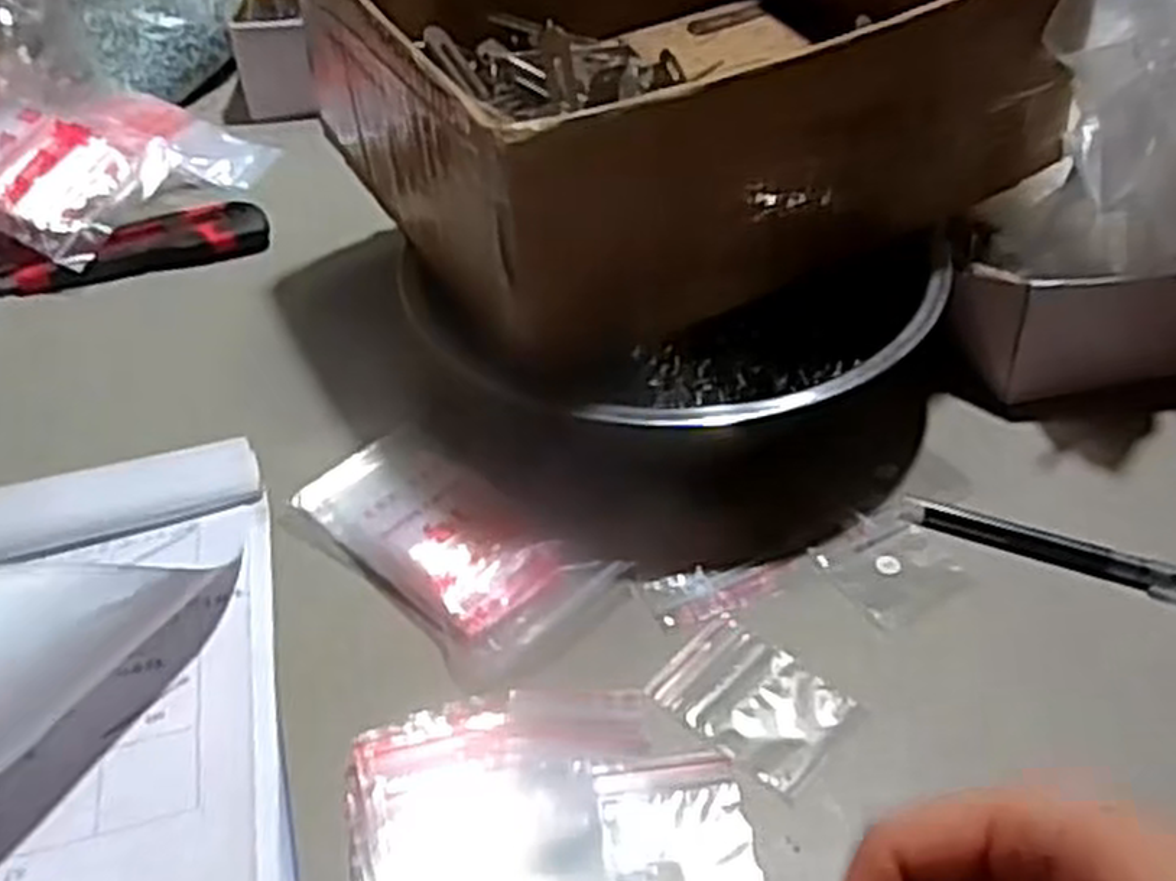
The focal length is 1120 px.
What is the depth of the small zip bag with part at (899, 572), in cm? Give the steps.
Edges: (818, 573), (918, 504)
Physical size ≈ 5.1 cm
Apparent size = sqrt((918 - 818)^2 + (573 - 504)^2) = 121 px
Depth = focal length * physical size / apparent size = 1120 * 5.1 / 121 = 47.2 cm
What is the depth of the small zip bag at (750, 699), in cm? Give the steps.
Edges: (680, 647), (823, 755)
Physical size ≈ 6.8 cm
Apparent size = sqrt((823 - 680)^2 + (755 - 647)^2) = 179 px
Depth = focal length * physical size / apparent size = 1120 * 6.8 / 179 = 42.5 cm
